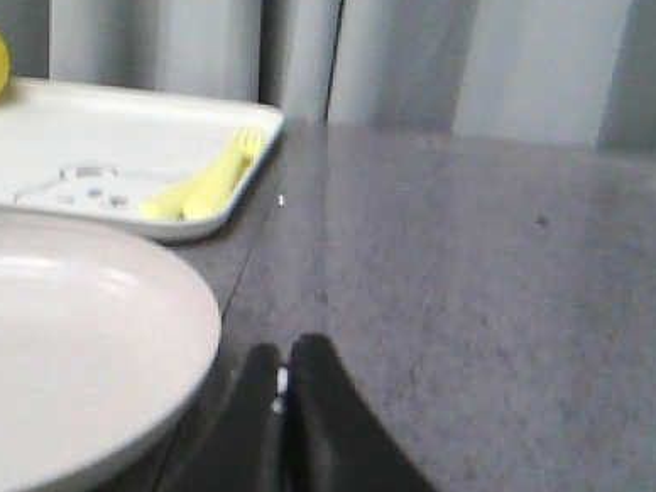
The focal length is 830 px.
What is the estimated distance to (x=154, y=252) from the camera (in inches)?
14.42

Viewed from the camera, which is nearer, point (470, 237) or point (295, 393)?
point (295, 393)

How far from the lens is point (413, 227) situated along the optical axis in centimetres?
48.9

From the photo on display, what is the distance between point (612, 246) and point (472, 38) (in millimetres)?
254

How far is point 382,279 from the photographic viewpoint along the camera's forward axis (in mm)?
420

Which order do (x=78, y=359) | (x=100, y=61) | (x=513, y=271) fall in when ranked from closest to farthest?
(x=78, y=359), (x=513, y=271), (x=100, y=61)

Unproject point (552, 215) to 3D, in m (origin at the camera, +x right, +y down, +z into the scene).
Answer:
(0.140, -0.020, 0.526)

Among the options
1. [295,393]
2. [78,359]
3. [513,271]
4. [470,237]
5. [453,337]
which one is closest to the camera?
[295,393]

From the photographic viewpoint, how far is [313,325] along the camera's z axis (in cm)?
37.3

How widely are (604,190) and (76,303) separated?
383 millimetres

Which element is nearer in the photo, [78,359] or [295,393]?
[295,393]

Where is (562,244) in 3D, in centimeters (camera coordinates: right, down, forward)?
(13.3, -0.1, 48.0)

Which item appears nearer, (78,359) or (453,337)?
(78,359)

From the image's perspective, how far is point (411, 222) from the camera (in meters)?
0.50

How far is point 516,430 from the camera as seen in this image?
311 millimetres

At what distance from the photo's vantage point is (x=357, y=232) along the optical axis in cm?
47.8

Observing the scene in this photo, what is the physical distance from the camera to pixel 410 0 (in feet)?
2.14

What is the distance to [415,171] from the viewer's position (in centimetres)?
60.7

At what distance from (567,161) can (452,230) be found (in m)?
0.21

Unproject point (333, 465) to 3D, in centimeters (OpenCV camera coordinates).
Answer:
(0.1, 2.1, 8.3)

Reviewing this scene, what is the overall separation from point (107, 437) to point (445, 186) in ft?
1.14

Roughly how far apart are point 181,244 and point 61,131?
232mm

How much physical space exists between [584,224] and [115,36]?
1.389 feet
